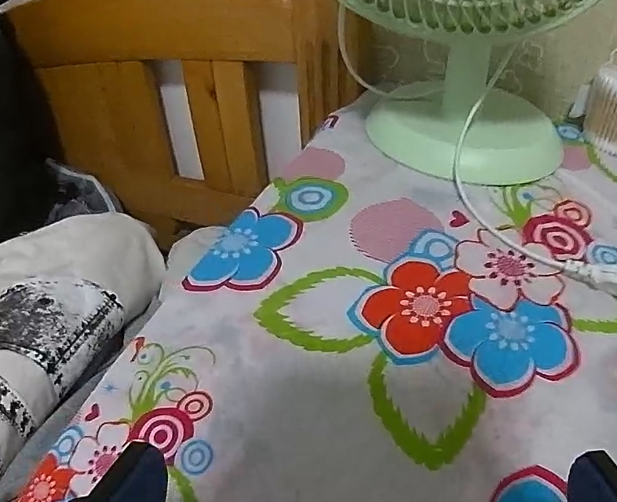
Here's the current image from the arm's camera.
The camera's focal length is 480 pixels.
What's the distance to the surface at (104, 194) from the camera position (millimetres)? It's roughly 759 millimetres from the lens.
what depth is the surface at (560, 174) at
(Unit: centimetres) Estimated at 35.8 centimetres.
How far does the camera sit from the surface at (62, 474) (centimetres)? Around 19.1 centimetres.
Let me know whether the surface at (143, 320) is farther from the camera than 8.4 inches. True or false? True
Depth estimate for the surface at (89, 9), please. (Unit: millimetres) 554 millimetres, roughly.
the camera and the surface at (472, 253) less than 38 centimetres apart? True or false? True
